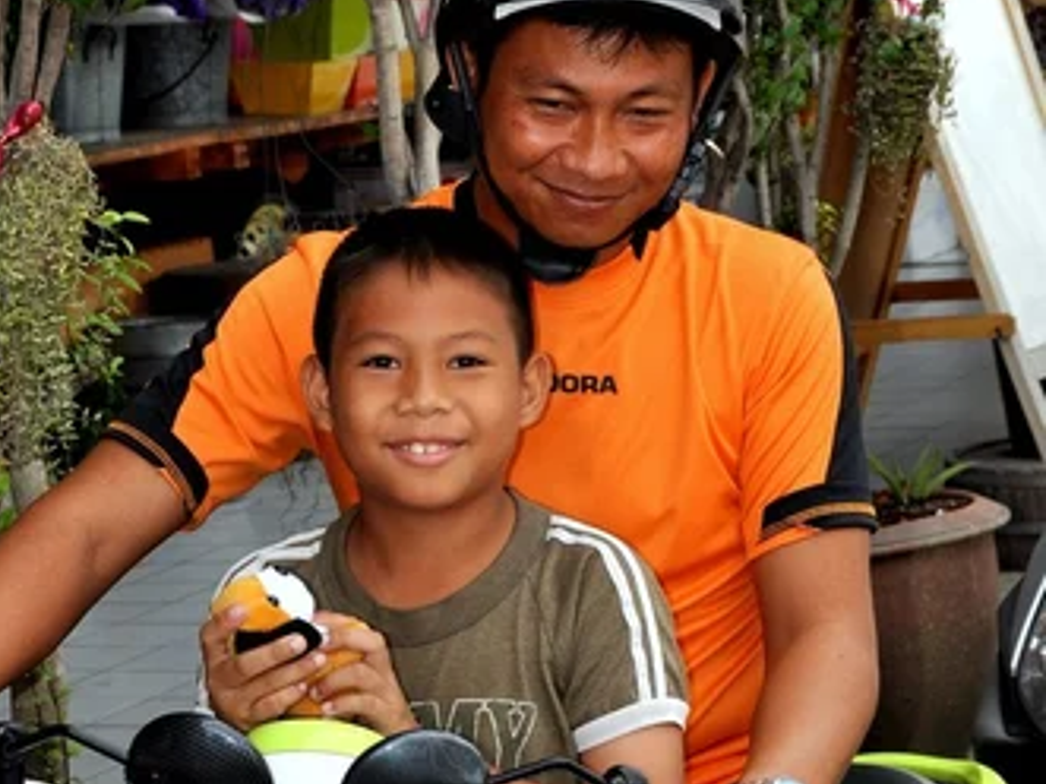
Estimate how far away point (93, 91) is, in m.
8.797
